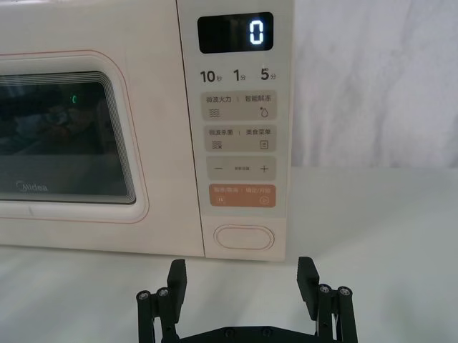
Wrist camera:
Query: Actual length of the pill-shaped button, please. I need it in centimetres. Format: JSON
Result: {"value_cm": 5.6}
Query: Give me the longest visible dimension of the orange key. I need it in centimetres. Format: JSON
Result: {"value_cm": 5.7}
